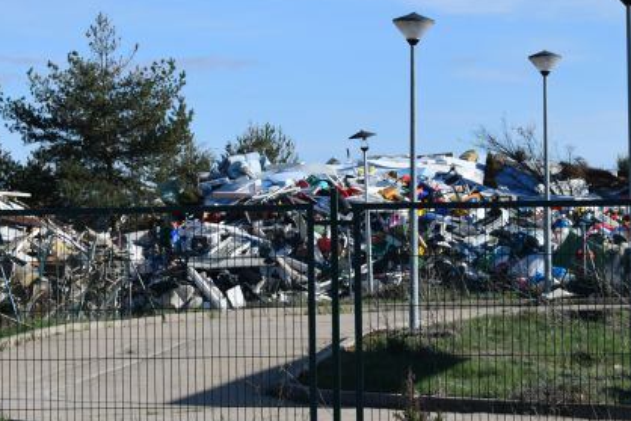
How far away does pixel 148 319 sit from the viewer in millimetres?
9567

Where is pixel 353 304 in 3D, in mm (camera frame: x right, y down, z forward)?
(248, 604, 9605)

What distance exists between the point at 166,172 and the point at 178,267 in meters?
41.4

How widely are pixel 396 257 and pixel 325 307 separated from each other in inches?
32.5

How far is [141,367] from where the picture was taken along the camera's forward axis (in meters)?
9.46

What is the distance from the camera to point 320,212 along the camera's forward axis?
32.5ft

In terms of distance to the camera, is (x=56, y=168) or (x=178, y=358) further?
(x=56, y=168)

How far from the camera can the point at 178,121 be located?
52.0 metres

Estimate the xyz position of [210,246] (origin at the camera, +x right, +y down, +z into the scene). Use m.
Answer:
(-0.77, 0.27, 10.84)

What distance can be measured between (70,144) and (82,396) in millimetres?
42765

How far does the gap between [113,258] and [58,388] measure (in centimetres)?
108

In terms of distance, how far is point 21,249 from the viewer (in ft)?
56.1

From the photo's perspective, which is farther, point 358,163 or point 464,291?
point 358,163

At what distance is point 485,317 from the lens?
31.7ft

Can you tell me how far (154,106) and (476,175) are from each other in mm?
12129

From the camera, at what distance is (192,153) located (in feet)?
174

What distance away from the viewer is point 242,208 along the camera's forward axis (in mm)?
9604

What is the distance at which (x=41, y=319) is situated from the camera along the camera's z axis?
9.96 meters

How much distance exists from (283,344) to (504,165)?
3970 cm

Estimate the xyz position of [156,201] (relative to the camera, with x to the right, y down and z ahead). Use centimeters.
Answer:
(-533, -30, 4935)
